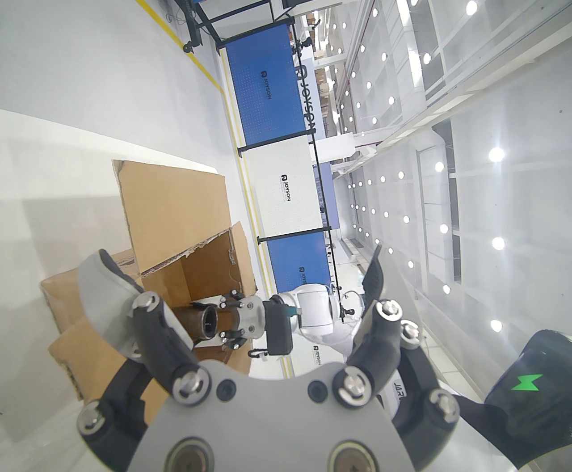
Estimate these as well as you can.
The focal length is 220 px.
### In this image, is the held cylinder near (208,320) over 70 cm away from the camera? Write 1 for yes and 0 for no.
0

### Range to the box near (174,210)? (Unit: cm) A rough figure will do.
29 cm.

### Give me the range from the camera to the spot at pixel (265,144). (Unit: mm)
3093 mm.

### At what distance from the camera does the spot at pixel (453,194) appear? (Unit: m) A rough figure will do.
4.25 m.

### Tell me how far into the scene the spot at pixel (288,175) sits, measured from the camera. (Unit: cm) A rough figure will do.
311 cm.

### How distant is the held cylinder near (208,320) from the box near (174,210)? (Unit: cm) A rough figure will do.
18 cm.

